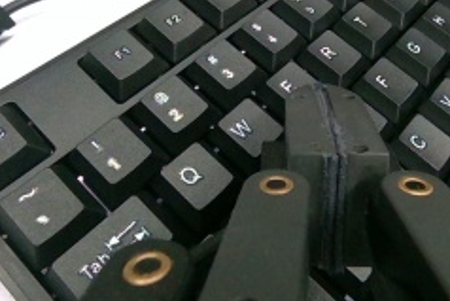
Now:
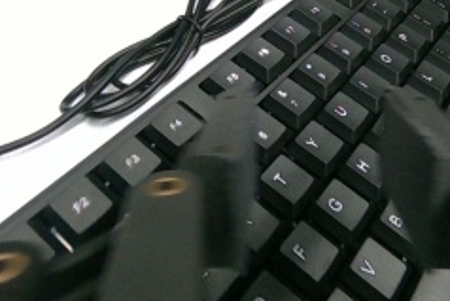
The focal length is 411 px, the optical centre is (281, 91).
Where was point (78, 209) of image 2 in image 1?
[171, 24]
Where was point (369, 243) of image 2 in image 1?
[447, 81]
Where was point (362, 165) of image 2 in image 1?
[438, 20]
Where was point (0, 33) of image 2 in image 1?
out of view
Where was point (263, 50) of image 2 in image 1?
out of view
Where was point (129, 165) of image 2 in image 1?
out of view
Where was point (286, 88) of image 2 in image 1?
out of view
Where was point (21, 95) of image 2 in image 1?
out of view
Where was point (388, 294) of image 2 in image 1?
out of view
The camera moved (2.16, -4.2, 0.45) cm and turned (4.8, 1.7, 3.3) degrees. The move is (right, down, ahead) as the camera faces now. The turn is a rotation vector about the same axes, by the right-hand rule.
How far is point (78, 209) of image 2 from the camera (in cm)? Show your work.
Same point in image 1: (171, 24)
Lens distortion: small
Corrected for the turn = (171, 24) rotated by (-4.8, -1.7, -3.3) degrees = (156, 65)
Parallax in y = 65 - 209 = -144 px
Pixels from centre = 65 - 91 = -26 px
Depth = (focal length × move down - pixels from centre × move ahead) / parallax = (411 × (-4.2) - (-26) × 0.45) / (-144) = (-1726.2 - (-11.7)) / (-144) = -1714.5 / (-144) = 11.9 cm
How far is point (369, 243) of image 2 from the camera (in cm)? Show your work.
Same point in image 1: (447, 81)
Lens distortion: small
Corrected for the turn = (447, 81) rotated by (-4.8, -1.7, -3.3) degrees = (433, 106)
Parallax in y = 106 - 243 = -137 px
Pixels from centre = 106 - 91 = 15 px
Depth = (focal length × move down - pixels from centre × move ahead) / parallax = (411 × (-4.2) - 15 × 0.45) / (-137) = (-1726.2 - 6.75) / (-137) = -1732.95 / (-137) = 12.6 cm
